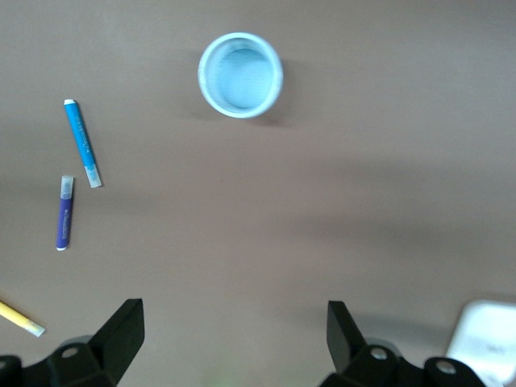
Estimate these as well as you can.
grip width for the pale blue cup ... 95 millimeters
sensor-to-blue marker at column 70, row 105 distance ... 443 millimeters
